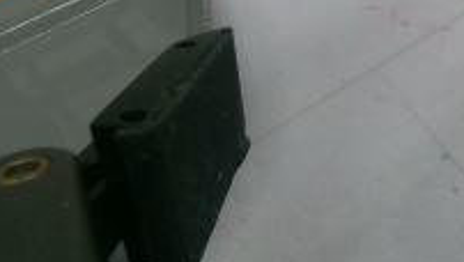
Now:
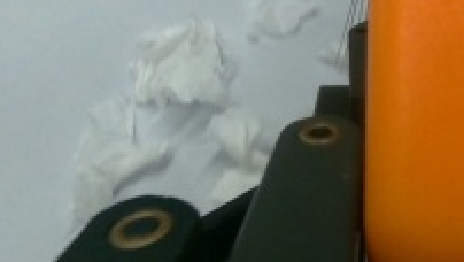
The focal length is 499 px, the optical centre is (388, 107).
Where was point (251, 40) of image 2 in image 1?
out of view
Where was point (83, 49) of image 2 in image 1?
out of view
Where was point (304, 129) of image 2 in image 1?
on the gripper
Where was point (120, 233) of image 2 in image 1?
on the gripper
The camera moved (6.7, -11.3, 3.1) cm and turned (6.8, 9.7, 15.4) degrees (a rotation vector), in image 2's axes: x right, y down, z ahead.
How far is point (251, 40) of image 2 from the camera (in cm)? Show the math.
Match in image 1: out of view, so can't triangulate
Depth by eye ≈ 25.8 cm
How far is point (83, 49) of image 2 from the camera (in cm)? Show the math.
Match in image 1: out of view, so can't triangulate
Depth by eye ≈ 25.8 cm
